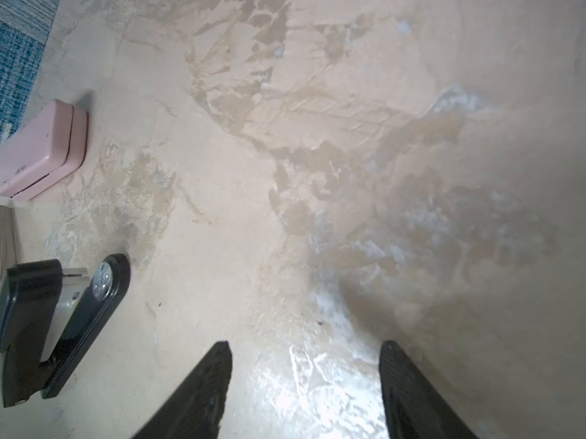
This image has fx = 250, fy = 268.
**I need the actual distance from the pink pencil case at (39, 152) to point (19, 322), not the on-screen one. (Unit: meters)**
About 0.172m

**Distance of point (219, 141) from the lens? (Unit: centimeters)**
About 18.0cm

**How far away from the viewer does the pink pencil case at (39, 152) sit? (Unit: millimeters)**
About 269mm

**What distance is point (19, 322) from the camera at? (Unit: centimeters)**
About 17.9cm

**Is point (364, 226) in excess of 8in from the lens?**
Nope

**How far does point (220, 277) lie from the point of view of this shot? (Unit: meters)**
About 0.164m

